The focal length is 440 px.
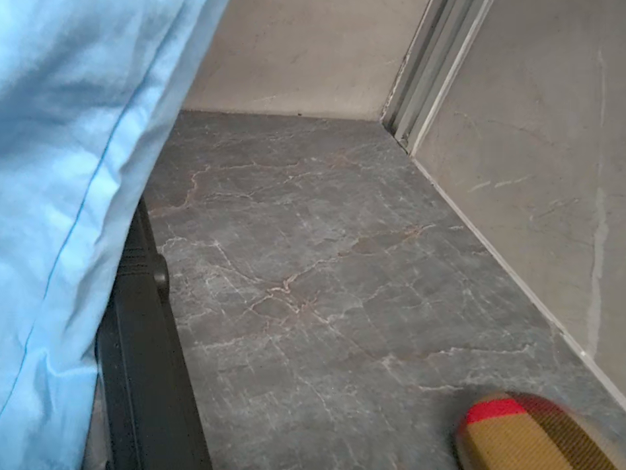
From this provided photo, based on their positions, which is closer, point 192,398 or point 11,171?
point 11,171

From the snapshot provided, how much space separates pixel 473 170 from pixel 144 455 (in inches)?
16.97

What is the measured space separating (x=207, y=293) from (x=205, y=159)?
0.147 meters

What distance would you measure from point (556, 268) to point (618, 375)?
0.272ft

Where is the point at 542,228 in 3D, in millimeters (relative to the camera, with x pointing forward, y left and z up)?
(443, -181, 3)

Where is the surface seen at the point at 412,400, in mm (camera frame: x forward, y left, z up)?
(253, -49, -82)

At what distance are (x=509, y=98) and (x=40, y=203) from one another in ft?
1.428

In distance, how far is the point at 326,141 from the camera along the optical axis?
0.445 m

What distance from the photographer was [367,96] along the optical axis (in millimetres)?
520

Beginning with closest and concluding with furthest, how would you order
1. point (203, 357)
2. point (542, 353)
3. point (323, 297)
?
point (203, 357) → point (323, 297) → point (542, 353)

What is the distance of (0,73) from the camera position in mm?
93

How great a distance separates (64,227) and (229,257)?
14.3cm

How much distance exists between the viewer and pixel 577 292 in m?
0.415

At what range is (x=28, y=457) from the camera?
151mm

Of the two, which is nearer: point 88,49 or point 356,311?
point 88,49

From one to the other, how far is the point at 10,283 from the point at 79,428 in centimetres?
6.5

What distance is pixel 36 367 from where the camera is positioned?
0.569ft

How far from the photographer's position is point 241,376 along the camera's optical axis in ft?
0.730

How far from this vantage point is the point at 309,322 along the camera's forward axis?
0.877 ft

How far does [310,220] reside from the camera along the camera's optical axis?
13.58 inches

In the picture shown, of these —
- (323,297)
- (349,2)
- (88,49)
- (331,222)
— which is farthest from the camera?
(349,2)

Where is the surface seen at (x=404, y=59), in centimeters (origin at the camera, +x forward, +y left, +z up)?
(50.6, -8.3, 16.5)

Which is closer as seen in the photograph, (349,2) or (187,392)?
(187,392)
